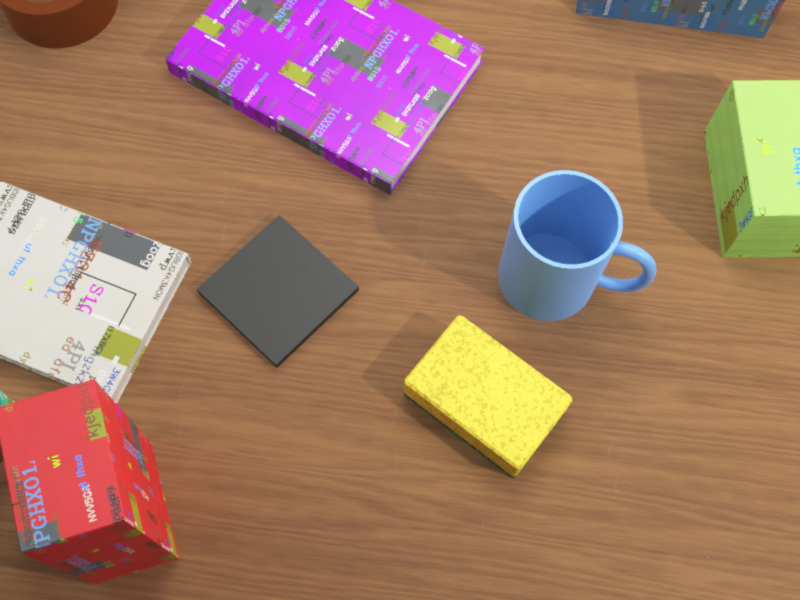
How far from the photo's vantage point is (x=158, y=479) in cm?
75.2

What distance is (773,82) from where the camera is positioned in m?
0.806

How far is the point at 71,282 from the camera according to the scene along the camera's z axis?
800 mm

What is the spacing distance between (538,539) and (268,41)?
0.474m

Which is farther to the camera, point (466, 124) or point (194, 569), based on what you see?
point (466, 124)

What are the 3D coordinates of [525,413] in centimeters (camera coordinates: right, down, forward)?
(9.2, 8.4, 74.8)

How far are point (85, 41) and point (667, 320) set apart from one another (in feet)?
1.834

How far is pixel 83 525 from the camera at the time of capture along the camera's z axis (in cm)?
58.4

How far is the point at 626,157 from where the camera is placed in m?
0.869

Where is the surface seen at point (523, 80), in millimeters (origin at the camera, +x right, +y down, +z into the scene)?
(109, -194, 896)

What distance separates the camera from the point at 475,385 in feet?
2.479

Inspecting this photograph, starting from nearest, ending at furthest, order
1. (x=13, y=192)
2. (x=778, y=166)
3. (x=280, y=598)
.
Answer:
1. (x=280, y=598)
2. (x=778, y=166)
3. (x=13, y=192)

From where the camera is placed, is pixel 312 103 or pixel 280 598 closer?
pixel 280 598

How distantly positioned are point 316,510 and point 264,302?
0.554ft

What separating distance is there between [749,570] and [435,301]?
31.0cm

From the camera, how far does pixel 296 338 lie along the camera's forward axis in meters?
0.795

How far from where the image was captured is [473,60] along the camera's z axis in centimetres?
87.7
